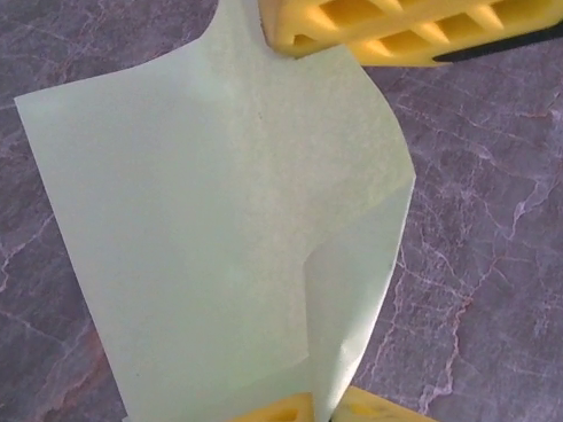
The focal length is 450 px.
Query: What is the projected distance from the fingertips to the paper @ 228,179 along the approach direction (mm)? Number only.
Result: 53
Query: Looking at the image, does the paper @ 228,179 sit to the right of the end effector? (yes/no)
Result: no
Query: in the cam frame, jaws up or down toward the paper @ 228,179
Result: up
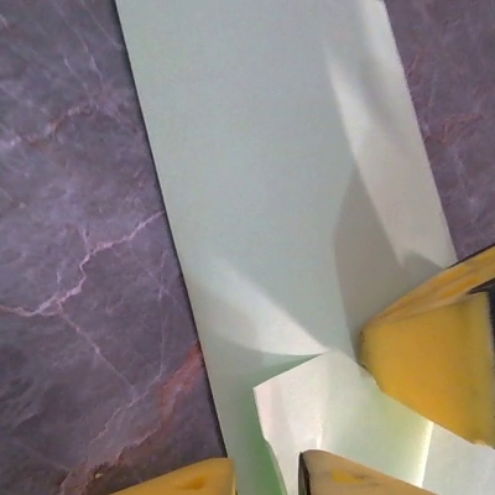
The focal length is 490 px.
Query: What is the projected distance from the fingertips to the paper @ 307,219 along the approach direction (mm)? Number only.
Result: 58
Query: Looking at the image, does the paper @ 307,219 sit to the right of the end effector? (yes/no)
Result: yes
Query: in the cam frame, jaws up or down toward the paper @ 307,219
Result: up
